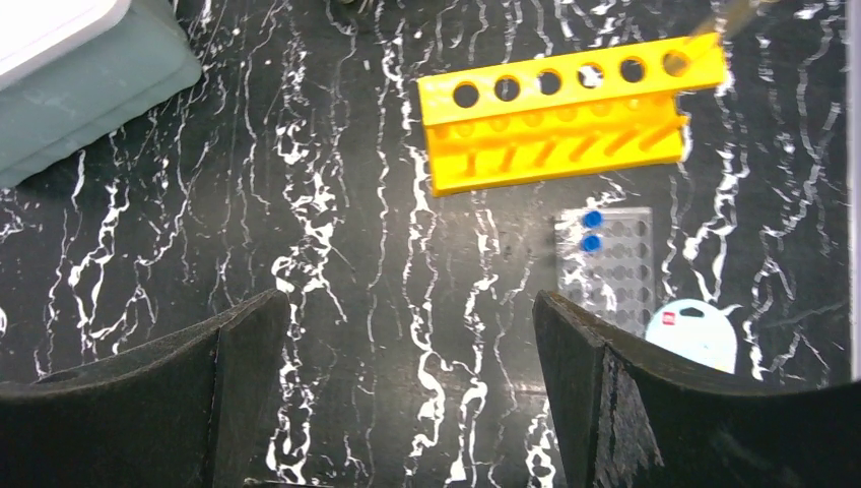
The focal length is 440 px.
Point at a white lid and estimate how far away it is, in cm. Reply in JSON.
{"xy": [46, 25], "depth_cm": 30.0}
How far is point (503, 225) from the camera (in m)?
0.42
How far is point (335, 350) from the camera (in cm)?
42.2
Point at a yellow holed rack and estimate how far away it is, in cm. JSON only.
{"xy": [581, 131], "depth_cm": 38.6}
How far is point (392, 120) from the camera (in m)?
0.43
